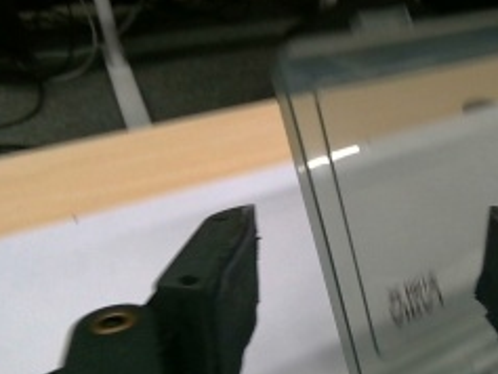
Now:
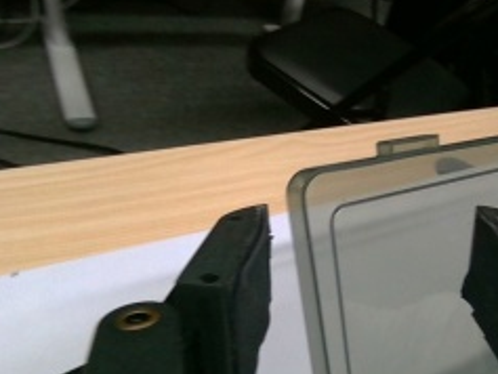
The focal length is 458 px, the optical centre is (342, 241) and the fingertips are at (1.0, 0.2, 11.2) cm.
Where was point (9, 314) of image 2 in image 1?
[73, 251]
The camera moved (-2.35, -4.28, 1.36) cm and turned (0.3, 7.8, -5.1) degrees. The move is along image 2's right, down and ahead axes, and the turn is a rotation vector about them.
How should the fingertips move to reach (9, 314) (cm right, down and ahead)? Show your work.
Same point in image 1: (73, 251)
Lens distortion: small
Without the rotation = (73, 251) rotated by (-0.3, -7.8, 5.1) degrees = (-19, 225)
Shift in y = 225 - 314 = -89 px
Pixels from centre = 225 - 241 = -16 px
Depth = (focal length × move down - pixels from centre × move ahead) / shift = (458 × (-4.28) - (-16) × 1.36) / (-89) = (-1960.24 - (-21.76)) / (-89) = -1938.48 / (-89) = 21.8 cm
Right of the camera ≈ -16.1 cm
Down from the camera ≈ 3.5 cm
Offset = (right, down, depth) - fingertips = (-16.1, 3.5, 21.8) - (1.0, 0.2, 11.2) = (-17.1, 3.3, 10.6) cm
Between the fingers? no
